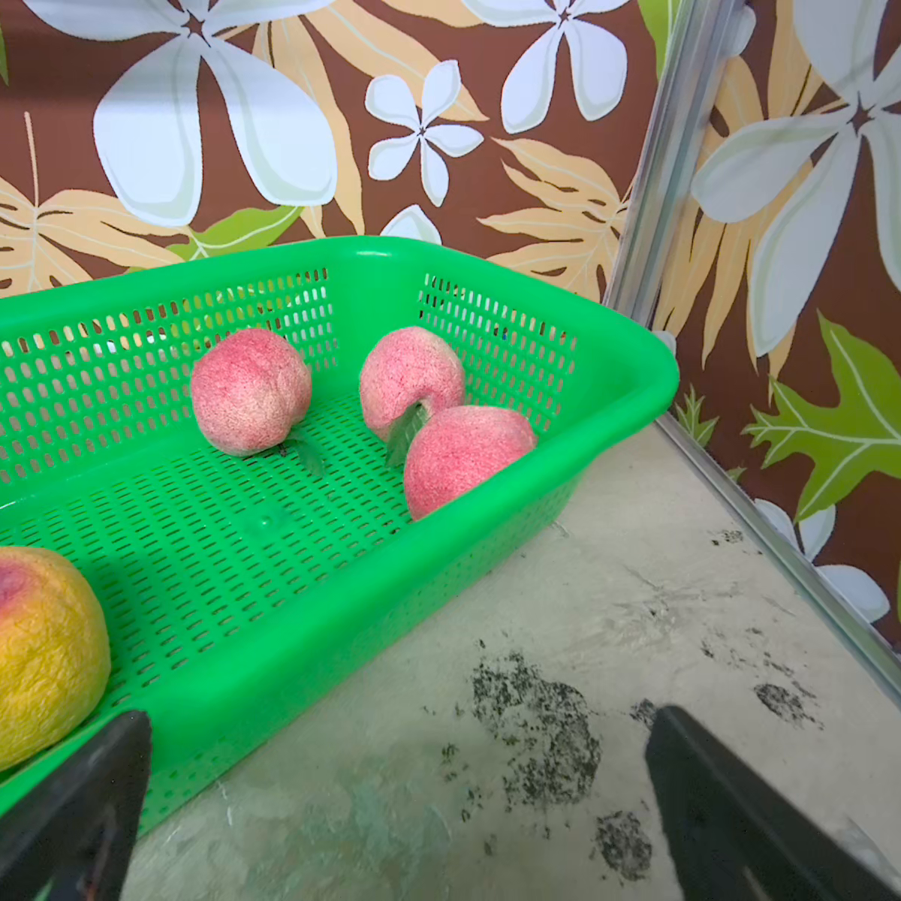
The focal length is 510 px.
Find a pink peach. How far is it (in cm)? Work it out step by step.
Location: (471, 442)
Edges: (404, 481), (518, 413)
Size in the image = √((518 - 404)² + (481 - 413)²) = 133 px
Physical size ≈ 6.6 cm
Distance from the camera = focal length × physical size / size in the image = 510 × 6.6 / 133 = 25.3 cm
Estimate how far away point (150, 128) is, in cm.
39.3
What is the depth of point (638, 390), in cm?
21.7
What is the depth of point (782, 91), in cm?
34.2
